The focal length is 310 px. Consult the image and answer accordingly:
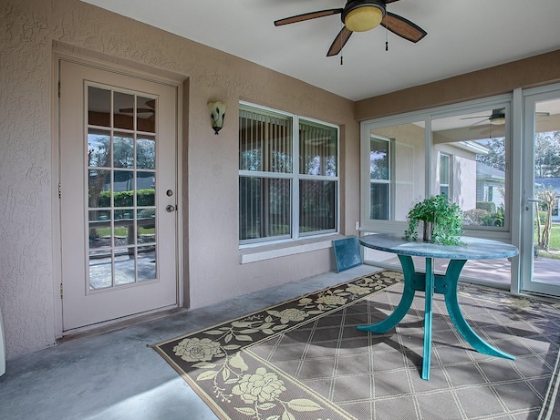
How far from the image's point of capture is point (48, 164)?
7.28 feet

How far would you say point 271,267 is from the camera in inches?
148

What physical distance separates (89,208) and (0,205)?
576mm

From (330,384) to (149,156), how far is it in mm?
2385

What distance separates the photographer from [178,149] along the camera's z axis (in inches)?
120

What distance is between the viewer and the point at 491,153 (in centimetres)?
380

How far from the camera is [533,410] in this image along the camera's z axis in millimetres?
1589

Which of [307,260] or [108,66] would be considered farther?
[307,260]

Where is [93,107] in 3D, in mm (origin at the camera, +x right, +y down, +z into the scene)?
(-1549, -854, 2553)

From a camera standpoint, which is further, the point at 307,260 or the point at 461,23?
the point at 307,260

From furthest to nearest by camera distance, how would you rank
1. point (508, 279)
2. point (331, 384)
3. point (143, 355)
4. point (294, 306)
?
point (508, 279)
point (294, 306)
point (143, 355)
point (331, 384)

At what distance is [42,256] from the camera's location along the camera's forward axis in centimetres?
219

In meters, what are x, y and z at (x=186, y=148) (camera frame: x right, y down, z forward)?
(-0.91, -0.59, 2.99)

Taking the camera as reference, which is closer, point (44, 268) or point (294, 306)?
point (44, 268)

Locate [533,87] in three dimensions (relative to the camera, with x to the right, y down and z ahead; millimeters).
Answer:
(2772, -1339, 3448)

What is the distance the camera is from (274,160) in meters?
3.99

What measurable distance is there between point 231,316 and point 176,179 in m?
1.42

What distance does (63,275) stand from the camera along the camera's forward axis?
7.87ft

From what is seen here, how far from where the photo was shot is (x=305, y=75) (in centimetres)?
389

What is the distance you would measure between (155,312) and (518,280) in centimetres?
392

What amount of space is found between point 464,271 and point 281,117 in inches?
127

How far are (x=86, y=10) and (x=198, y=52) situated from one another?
3.14ft

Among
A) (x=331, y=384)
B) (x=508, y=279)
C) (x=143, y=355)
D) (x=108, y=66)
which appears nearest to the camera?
(x=331, y=384)
